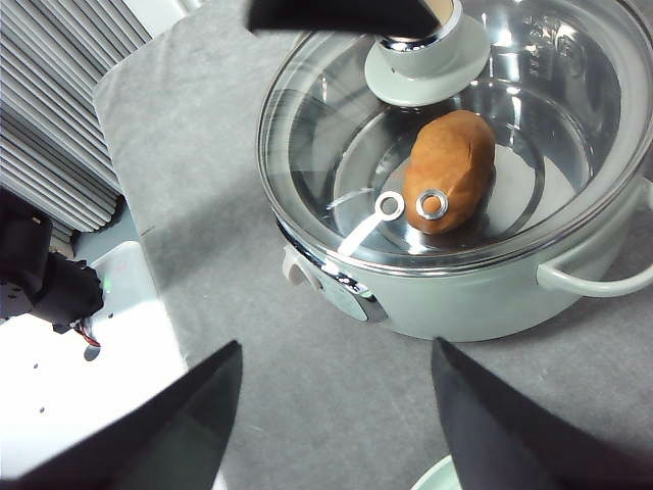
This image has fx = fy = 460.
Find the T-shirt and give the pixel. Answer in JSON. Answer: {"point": null}
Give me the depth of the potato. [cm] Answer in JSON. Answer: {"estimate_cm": 30.0}
